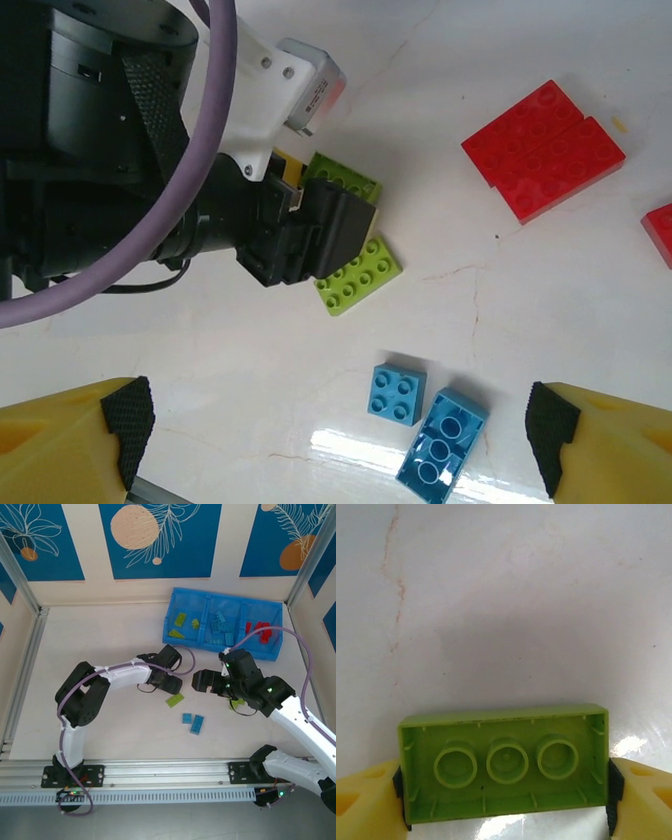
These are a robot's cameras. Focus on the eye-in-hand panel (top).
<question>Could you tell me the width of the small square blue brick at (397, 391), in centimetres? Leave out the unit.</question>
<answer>3.4</answer>
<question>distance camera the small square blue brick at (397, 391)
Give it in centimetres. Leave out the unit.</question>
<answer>26.6</answer>
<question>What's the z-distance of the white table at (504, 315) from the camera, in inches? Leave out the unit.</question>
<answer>10.3</answer>
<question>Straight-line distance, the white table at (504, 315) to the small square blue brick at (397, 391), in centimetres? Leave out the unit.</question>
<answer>8.4</answer>
